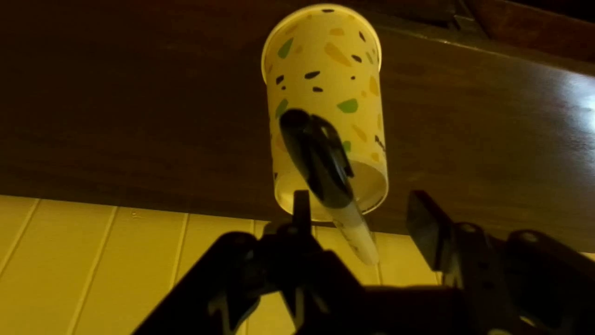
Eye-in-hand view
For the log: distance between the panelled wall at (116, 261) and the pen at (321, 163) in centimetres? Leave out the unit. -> 34.8
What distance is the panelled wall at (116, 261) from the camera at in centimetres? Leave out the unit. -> 38.4
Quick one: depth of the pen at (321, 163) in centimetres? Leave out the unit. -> 13.1
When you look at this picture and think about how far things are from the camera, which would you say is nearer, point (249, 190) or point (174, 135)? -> point (174, 135)
